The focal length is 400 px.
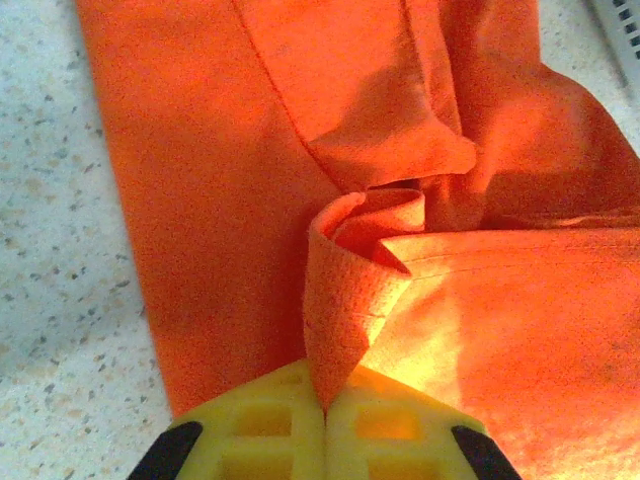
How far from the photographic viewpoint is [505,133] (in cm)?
18.2

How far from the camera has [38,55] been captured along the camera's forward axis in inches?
4.98

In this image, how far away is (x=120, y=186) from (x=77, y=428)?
0.252 ft

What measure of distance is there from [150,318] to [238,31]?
111 mm

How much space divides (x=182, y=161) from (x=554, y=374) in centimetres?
16.0

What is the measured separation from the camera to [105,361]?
4.93 inches

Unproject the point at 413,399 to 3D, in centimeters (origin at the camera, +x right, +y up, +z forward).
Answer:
(1.7, -2.9, 7.1)

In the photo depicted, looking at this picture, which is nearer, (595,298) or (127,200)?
(127,200)

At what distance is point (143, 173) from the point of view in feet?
0.44

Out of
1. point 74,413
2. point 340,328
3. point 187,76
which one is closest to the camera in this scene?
point 340,328

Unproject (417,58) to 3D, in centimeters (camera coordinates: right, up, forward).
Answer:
(4.4, 8.2, 17.7)

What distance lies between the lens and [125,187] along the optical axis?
0.13 meters

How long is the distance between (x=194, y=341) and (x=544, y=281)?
130 millimetres

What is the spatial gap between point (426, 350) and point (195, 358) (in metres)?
0.08

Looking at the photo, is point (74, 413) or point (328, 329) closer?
point (328, 329)

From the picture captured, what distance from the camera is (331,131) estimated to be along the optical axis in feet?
0.51

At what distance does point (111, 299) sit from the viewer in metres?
0.13

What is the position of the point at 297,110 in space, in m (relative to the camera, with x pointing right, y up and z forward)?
(-0.009, 0.051, 0.154)

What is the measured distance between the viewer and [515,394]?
0.483 ft

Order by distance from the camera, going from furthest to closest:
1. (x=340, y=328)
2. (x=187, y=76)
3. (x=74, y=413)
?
(x=187, y=76)
(x=74, y=413)
(x=340, y=328)

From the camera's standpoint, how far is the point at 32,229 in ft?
0.39

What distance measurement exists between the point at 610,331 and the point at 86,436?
0.628 feet
